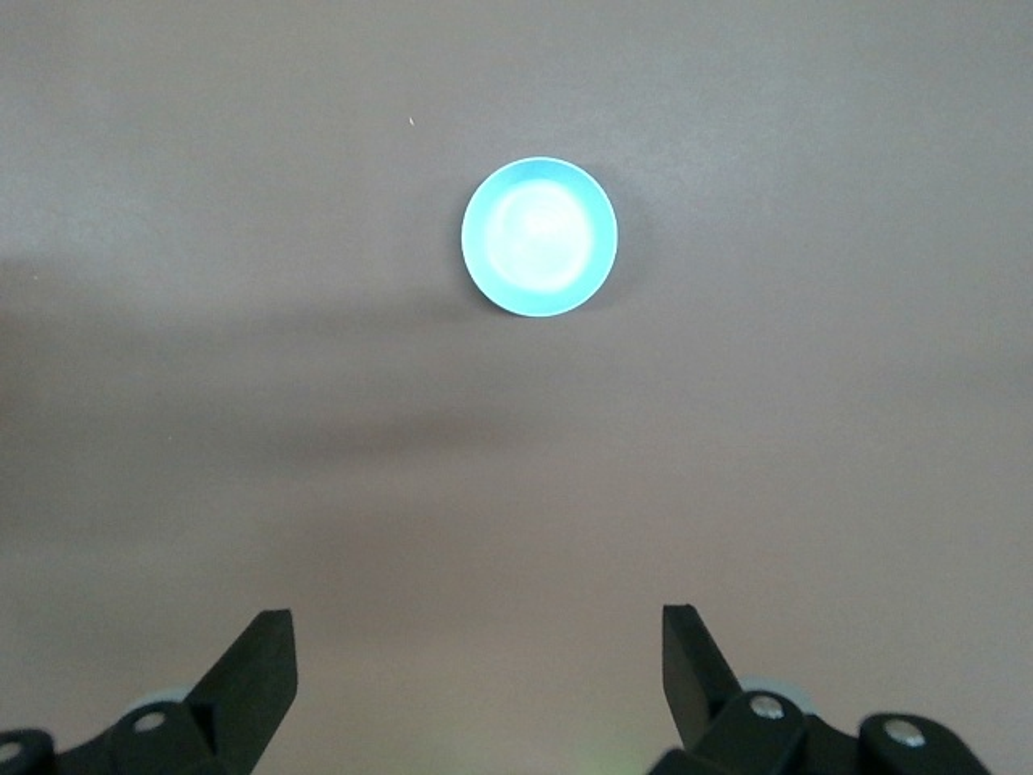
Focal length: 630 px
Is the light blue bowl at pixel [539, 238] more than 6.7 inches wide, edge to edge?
no
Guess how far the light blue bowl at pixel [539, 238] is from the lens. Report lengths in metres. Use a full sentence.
Looking through the camera, the light blue bowl at pixel [539, 238] is about 0.514 metres away.
